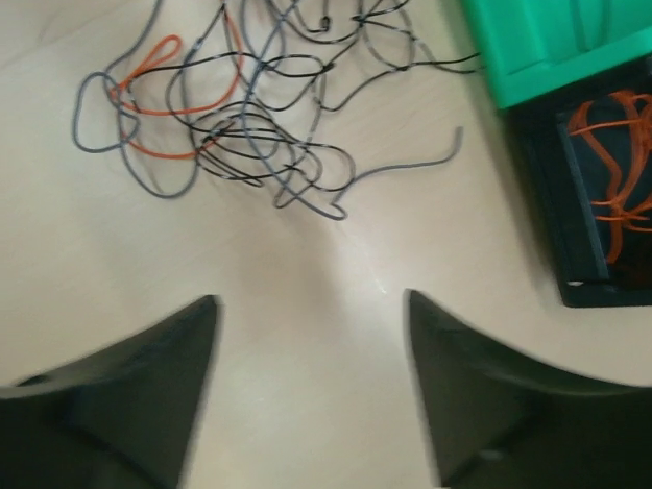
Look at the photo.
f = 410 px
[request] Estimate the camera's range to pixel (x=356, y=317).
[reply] The depth is 25.6 centimetres.
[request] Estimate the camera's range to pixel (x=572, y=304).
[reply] The depth is 23.3 centimetres.
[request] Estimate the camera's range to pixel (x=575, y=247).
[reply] The depth is 22.7 centimetres.
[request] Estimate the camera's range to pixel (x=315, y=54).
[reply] The depth is 23.6 centimetres.
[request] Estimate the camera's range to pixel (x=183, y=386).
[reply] The depth is 10.7 centimetres.
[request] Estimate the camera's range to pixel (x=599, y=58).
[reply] The depth is 18.7 centimetres.
